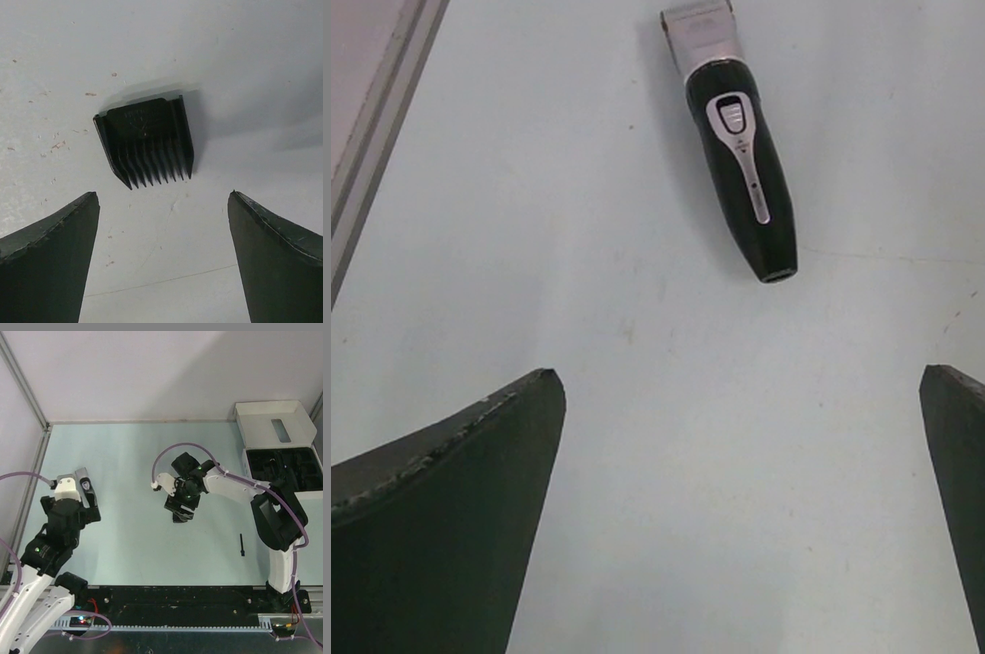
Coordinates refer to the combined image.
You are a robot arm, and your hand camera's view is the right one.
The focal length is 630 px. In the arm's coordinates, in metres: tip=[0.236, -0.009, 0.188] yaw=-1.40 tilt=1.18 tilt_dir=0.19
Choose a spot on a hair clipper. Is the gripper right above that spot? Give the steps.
Hair clipper: pixel (742, 175)
Spot straight below the gripper: (757, 450)
Gap right in the picture ≈ -0.006 m
Gap up in the picture ≈ 0.138 m
Picture right, in the arm's axes = (cos(yaw), sin(yaw)) = (cos(-1.40), sin(-1.40)) = (0.170, -0.985)
Picture up, in the arm's axes = (-sin(yaw), cos(yaw)) = (0.985, 0.170)
Move = gap right × picture right + gap up × picture up = -0.006 × (0.170, -0.985) + 0.138 × (0.985, 0.170) = (0.135, 0.029) m
Target = tip + move = (0.236, -0.009) + (0.135, 0.029) = (0.371, 0.020) m
Distance to move = √(0.135² + 0.029²) = 0.138 m
Lined up (within 0.02 m)? 0.138 ≥ 0.02, so no
